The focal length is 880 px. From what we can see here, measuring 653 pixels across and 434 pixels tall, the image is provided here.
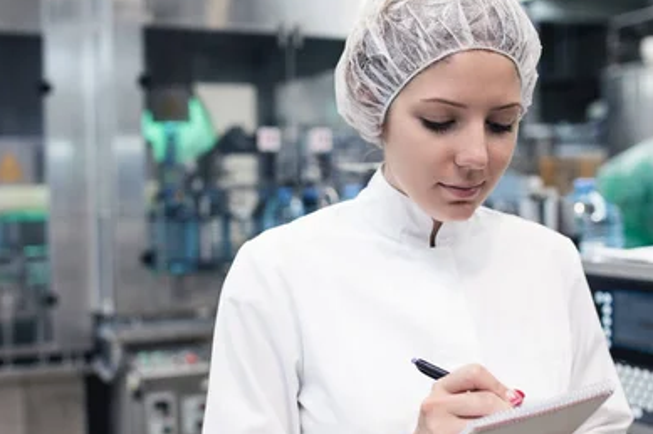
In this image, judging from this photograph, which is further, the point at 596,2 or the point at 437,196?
the point at 596,2

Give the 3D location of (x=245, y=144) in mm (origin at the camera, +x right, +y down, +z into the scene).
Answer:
(-291, -260, 3165)

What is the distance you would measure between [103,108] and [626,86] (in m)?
3.55

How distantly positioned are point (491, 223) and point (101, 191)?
2.24 metres

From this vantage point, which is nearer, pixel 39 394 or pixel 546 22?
pixel 39 394

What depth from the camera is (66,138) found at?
3120mm

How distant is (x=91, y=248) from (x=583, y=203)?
5.85 feet

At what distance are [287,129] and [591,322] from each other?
86.7 inches

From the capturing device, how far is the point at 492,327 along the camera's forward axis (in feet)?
3.42

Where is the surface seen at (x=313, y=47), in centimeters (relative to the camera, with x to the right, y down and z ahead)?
(-5, -63, 327)

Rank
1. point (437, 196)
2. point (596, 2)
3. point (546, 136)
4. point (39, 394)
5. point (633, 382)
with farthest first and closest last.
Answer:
point (596, 2) > point (546, 136) > point (39, 394) > point (633, 382) > point (437, 196)

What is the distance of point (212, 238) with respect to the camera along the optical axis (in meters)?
3.11

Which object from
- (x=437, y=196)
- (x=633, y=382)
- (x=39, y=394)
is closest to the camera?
(x=437, y=196)

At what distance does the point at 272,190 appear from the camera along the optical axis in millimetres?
3195

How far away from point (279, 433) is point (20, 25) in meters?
2.42

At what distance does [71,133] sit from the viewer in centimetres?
313

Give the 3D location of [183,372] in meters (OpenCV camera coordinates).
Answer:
(-0.46, 0.50, 2.80)

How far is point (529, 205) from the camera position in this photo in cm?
223

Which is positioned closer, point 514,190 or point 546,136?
point 514,190

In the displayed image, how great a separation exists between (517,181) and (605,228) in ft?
0.85

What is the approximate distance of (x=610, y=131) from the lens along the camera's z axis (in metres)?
5.72

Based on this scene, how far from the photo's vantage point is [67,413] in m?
2.97

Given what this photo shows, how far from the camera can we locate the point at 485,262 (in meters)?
1.08
